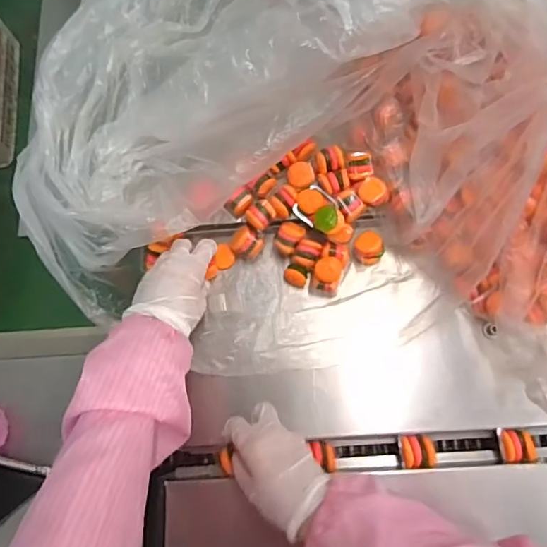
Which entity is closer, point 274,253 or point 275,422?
point 275,422

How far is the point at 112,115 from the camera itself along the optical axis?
0.497 m

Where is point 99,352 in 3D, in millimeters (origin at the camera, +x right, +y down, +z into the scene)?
(-143, 62, 410)

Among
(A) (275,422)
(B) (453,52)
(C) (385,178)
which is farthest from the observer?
(C) (385,178)

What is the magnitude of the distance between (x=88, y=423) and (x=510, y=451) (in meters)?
0.407

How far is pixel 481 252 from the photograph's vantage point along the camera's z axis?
0.507 meters

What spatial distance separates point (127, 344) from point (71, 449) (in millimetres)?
85

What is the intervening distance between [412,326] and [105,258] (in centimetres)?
33.6

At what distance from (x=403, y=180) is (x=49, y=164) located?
0.371 metres

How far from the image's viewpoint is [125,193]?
1.745 feet

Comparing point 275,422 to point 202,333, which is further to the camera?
point 202,333

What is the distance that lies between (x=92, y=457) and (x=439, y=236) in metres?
0.392

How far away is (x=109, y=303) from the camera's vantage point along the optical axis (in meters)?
0.561

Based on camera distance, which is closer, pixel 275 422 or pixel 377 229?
pixel 275 422

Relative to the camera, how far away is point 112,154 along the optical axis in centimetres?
50.6

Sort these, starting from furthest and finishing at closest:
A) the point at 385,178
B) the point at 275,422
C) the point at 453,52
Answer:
1. the point at 385,178
2. the point at 275,422
3. the point at 453,52

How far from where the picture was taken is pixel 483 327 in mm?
541

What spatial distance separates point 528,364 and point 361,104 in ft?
1.000

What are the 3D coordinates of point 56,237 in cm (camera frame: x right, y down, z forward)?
(-22.8, -4.2, 50.7)

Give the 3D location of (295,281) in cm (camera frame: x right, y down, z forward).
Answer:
(2.6, 0.5, 56.3)

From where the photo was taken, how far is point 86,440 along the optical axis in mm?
372

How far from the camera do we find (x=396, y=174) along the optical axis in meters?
0.518

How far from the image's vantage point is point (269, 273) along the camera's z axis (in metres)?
0.568
